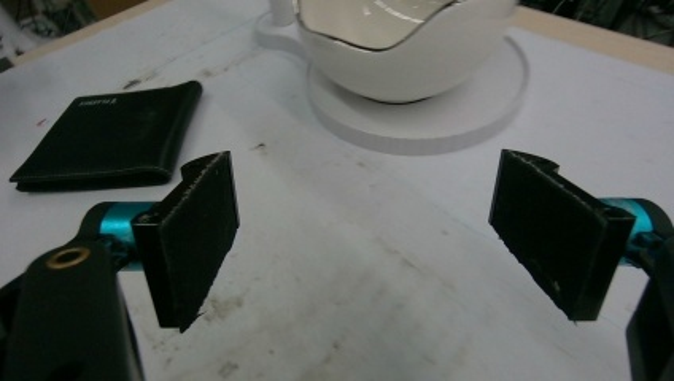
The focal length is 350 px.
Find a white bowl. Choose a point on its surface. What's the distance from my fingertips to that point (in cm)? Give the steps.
Where the fingertips would meet: at (364, 210), depth ≈ 11.2 cm
White bowl: at (396, 50), depth ≈ 17.6 cm
Ahead = object depth - fingertip depth = 17.6 - 11.2 = 6.4 cm
Right of the fingertips ≈ 2.2 cm
Down from the fingertips ≈ -7.8 cm
Total distance = √(ahead² + right² + down²) = √(6.4² + 2.2² + (-7.8)²) = 10.3 cm
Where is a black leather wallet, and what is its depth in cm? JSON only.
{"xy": [108, 146], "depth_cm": 24.2}
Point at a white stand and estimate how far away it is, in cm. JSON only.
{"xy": [445, 123], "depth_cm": 22.3}
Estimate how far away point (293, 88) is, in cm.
28.6
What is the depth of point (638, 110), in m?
0.227
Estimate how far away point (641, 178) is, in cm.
19.5
